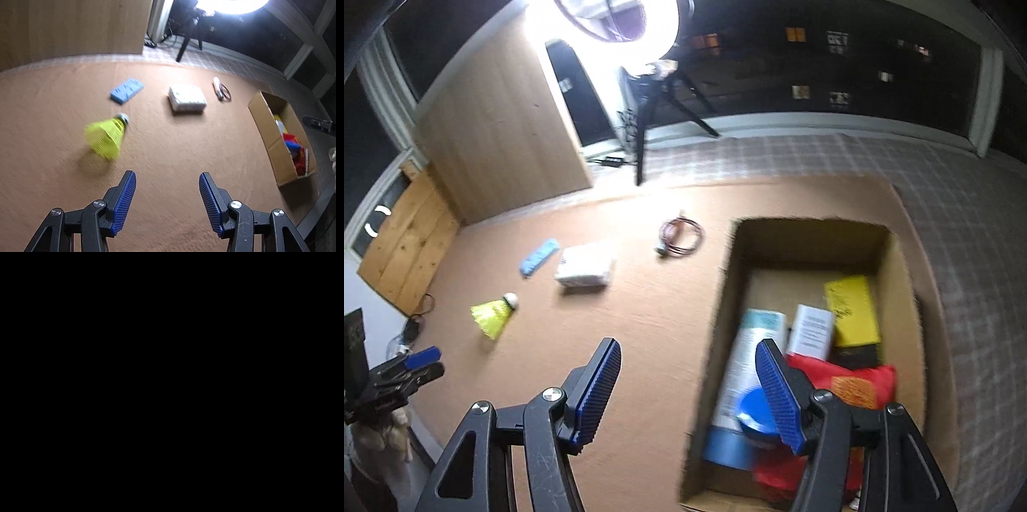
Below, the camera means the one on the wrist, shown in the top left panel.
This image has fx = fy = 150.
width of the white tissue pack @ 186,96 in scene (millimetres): 80
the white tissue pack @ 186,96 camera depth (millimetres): 310
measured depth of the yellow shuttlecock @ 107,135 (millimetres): 193
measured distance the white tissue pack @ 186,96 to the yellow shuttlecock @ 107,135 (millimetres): 187
